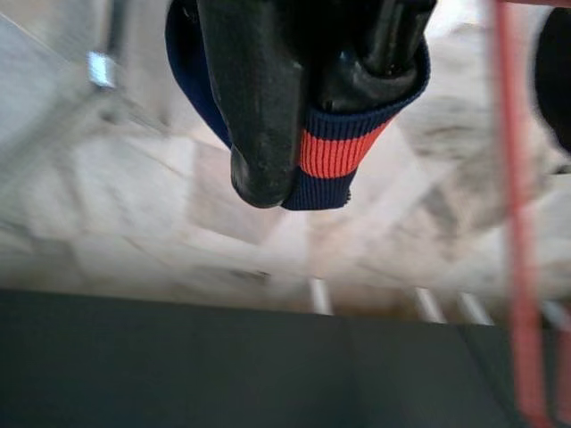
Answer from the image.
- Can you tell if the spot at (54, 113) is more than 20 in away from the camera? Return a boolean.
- true
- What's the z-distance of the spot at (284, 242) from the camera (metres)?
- ~1.021 m
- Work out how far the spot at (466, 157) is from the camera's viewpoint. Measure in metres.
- ~0.915 m
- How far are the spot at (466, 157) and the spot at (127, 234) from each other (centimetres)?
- ~89.6 cm
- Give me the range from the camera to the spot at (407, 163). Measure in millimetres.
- ~905 mm
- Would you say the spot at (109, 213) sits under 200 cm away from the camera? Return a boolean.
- true
